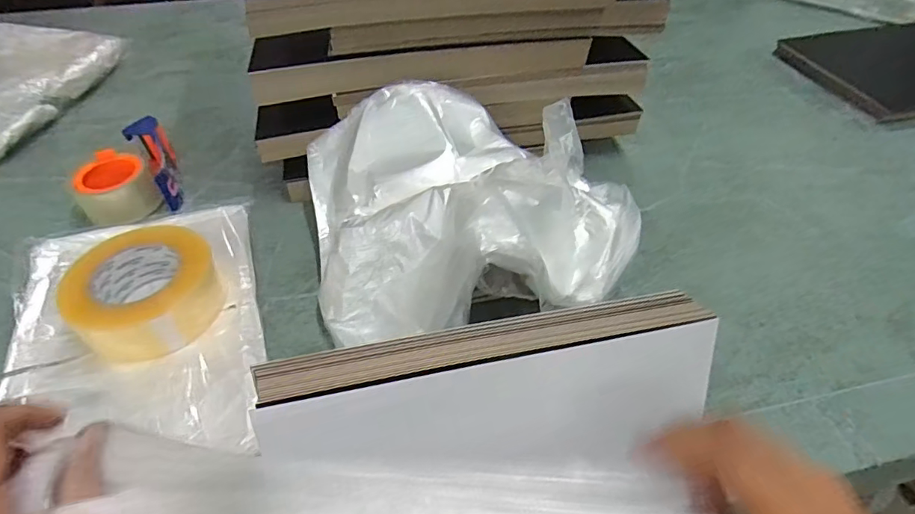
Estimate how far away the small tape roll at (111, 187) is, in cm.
61.7
